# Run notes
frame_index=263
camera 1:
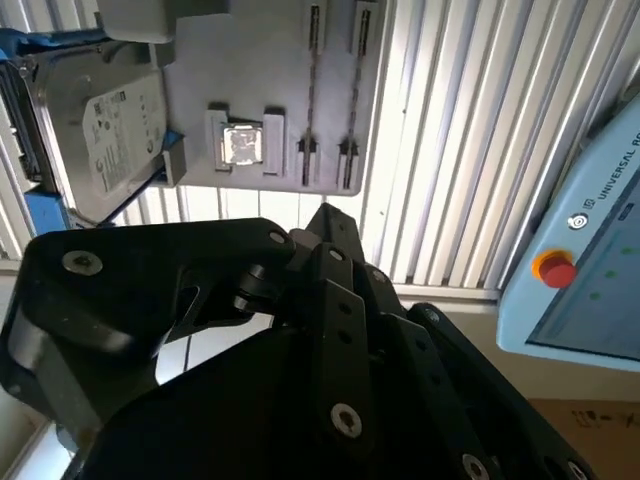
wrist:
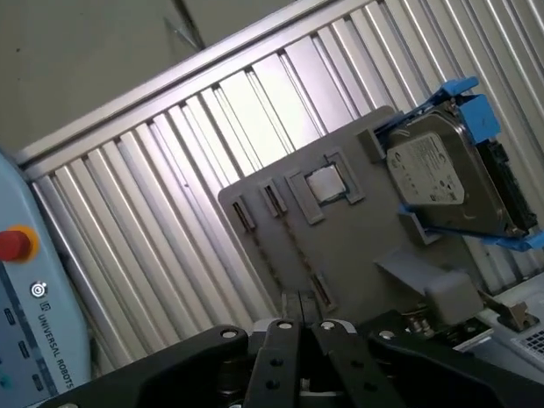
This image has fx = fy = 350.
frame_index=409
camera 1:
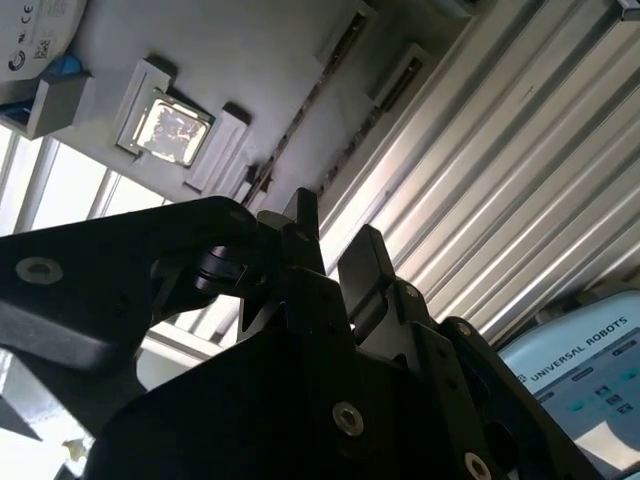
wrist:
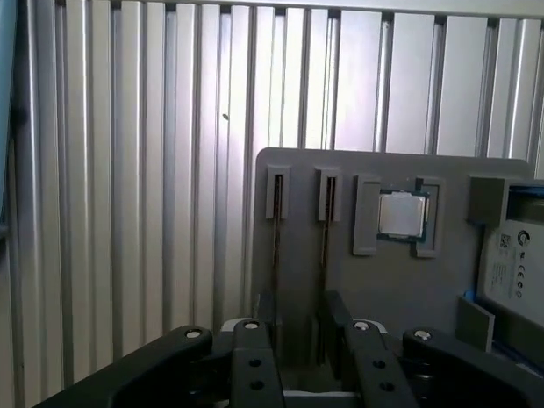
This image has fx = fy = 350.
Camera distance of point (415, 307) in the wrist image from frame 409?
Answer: The z-distance from the camera to point (415, 307) in the wrist image from frame 409 is 265 mm.
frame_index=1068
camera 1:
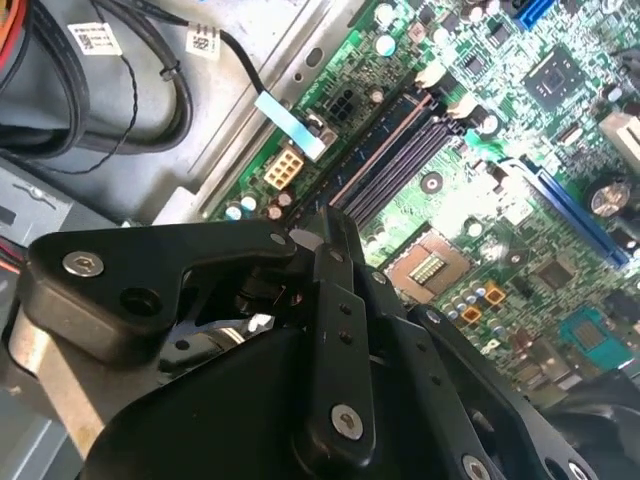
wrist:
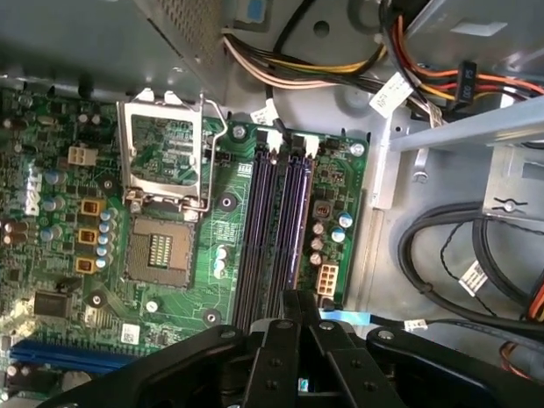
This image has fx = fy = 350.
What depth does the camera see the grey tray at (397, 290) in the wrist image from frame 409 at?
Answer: The grey tray at (397, 290) in the wrist image from frame 409 sits 263 mm from the camera.
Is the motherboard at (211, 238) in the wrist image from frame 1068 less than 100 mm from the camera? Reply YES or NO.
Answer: NO
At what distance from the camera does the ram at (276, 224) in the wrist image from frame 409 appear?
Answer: The z-distance from the camera to the ram at (276, 224) in the wrist image from frame 409 is 254 mm.
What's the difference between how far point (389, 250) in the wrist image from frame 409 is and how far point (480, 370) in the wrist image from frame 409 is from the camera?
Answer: Seen from the camera, point (389, 250) in the wrist image from frame 409 lies further off than point (480, 370) in the wrist image from frame 409 by about 171 mm.
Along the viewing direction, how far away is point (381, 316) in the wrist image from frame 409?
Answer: The depth at point (381, 316) in the wrist image from frame 409 is 265 mm.
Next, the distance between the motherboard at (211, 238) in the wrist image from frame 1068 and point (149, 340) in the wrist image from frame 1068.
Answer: The distance separating the motherboard at (211, 238) in the wrist image from frame 1068 and point (149, 340) in the wrist image from frame 1068 is roughly 80 mm.
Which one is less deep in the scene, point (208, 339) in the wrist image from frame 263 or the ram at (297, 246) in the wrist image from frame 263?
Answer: Between the ram at (297, 246) in the wrist image from frame 263 and point (208, 339) in the wrist image from frame 263, the nearer to the camera turns out to be point (208, 339) in the wrist image from frame 263.
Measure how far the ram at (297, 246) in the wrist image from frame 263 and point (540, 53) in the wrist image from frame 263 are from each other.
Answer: The segment joining the ram at (297, 246) in the wrist image from frame 263 and point (540, 53) in the wrist image from frame 263 has a length of 330 mm.
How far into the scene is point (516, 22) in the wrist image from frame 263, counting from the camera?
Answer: The range from the camera to point (516, 22) in the wrist image from frame 263 is 364 mm.
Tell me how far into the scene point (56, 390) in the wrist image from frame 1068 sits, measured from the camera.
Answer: The z-distance from the camera to point (56, 390) in the wrist image from frame 1068 is 223 mm.
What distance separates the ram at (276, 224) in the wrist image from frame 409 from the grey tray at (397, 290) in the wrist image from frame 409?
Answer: The 3D distance between the ram at (276, 224) in the wrist image from frame 409 and the grey tray at (397, 290) in the wrist image from frame 409 comes to 106 mm.
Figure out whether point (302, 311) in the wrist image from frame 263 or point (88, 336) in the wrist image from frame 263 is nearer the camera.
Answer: The nearer to the camera, of point (88, 336) in the wrist image from frame 263 and point (302, 311) in the wrist image from frame 263, is point (302, 311) in the wrist image from frame 263.
